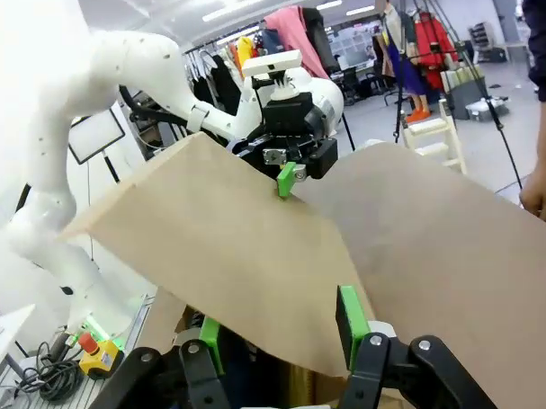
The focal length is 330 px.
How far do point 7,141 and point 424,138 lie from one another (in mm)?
3179

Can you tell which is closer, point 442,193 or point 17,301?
point 442,193

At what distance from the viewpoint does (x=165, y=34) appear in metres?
4.404

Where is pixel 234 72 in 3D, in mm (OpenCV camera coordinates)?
(-211, -717, 1656)

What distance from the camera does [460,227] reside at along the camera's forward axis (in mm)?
381

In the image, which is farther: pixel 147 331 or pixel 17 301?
pixel 17 301

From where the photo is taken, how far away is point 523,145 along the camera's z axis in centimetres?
210.0

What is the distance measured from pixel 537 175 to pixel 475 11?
22.830 ft

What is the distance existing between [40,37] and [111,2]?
1.590 meters

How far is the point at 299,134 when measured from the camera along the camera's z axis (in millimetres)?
405

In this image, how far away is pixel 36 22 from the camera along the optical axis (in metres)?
1.287

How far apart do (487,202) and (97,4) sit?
3.393 metres

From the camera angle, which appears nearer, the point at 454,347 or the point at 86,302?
the point at 454,347

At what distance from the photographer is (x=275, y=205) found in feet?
0.978

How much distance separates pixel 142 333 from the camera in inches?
18.19

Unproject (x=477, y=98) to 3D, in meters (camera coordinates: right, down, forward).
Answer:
(2.360, -1.243, 3.106)

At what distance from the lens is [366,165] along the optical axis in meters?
0.714
